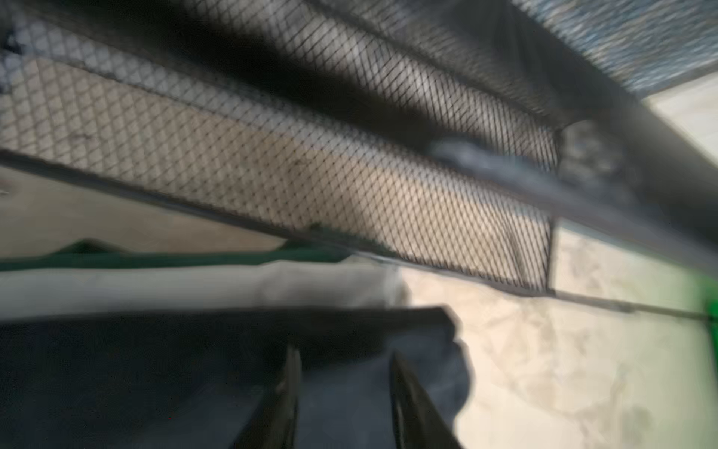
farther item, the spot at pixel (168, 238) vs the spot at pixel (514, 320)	the spot at pixel (514, 320)
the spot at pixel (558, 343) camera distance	11 in
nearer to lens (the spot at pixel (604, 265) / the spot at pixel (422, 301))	the spot at pixel (422, 301)
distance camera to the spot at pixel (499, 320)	10 in
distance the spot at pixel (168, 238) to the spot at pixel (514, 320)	13 in
